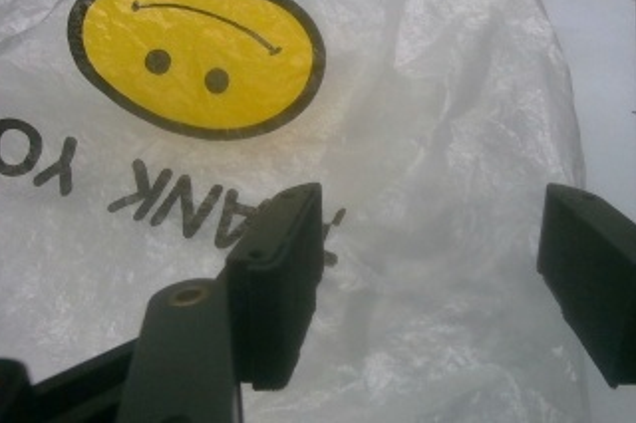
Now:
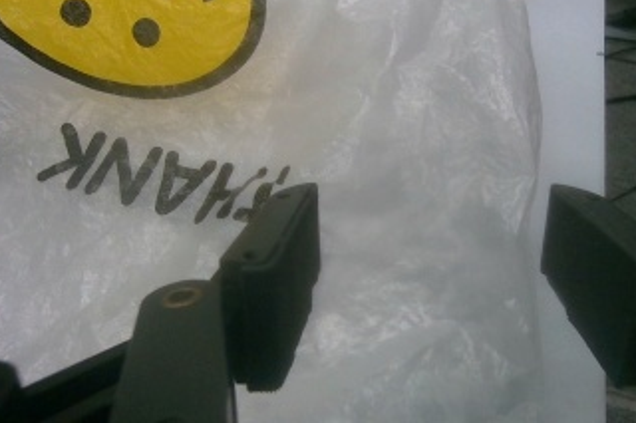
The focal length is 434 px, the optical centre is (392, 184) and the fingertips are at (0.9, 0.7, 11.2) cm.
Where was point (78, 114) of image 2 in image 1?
[149, 151]
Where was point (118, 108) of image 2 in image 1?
[184, 147]
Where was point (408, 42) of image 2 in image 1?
[460, 99]
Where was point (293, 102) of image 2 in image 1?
[347, 148]
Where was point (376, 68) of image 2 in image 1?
[431, 122]
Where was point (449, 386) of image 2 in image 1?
out of view
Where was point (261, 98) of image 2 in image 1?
[317, 143]
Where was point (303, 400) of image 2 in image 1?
out of view
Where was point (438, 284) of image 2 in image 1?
[484, 329]
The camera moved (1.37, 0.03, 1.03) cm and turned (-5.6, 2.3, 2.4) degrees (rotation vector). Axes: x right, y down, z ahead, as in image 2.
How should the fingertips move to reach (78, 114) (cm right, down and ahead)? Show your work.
Same point in image 1: (149, 151)
Lens distortion: small
With the camera's turn undone = (149, 151) rotated by (5.6, -2.3, -2.4) degrees = (120, 118)
Disparity in x = 120 - 78 = 42 px
Pixels from centre = 120 - 392 = -272 px
Depth = (focal length * move right - pixels from centre * move ahead) / disparity = (434 * 1.37 - (-272) * 1.03) / 42 = (594.58 - (-280.16)) / 42 = 874.74 / 42 = 20.8 cm
Right of the camera: about -15.3 cm
Down from the camera: about -3.4 cm
From the fingertips = (right, down, depth) - fingertips = (-15.3, -3.4, 20.8) - (0.9, 0.7, 11.2) = (-16.2, -4.1, 9.6) cm
Between the fingers? no
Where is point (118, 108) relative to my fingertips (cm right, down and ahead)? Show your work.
Same point in image 1: (184, 147)
Lens distortion: small
With the camera's turn undone = (184, 147) rotated by (5.6, -2.3, -2.4) degrees = (157, 112)
Disparity in x = 157 - 118 = 39 px
Pixels from centre = 157 - 392 = -235 px
Depth = (focal length * move right - pixels from centre * move ahead) / disparity = (434 * 1.37 - (-235) * 1.03) / 39 = (594.58 - (-242.05)) / 39 = 836.63 / 39 = 21.5 cm
Right of the camera: about -13.8 cm
Down from the camera: about -3.8 cm
From the fingertips = (right, down, depth) - fingertips = (-13.8, -3.8, 21.5) - (0.9, 0.7, 11.2) = (-14.7, -4.5, 10.3) cm
Between the fingers? no
